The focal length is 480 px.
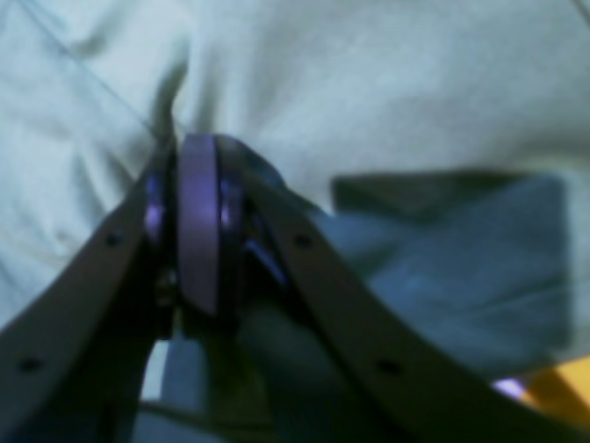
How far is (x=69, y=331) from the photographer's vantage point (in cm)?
6.1

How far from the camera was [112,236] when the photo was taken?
8.4cm

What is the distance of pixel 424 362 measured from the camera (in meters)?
0.066

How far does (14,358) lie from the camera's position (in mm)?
56

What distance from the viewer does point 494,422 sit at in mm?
58

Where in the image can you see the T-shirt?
(387,47)

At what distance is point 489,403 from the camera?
0.061 meters

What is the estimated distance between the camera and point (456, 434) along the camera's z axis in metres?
0.056
